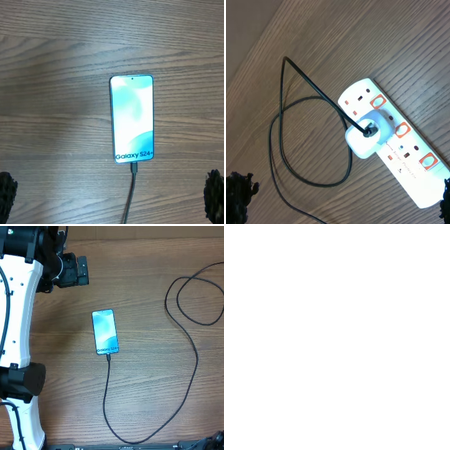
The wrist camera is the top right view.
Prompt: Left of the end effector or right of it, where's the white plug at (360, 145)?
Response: right

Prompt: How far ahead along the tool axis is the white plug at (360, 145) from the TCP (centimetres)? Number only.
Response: 16.6

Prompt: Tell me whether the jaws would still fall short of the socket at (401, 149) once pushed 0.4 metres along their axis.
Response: Nope.

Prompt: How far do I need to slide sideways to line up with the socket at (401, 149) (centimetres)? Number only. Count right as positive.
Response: 7.4

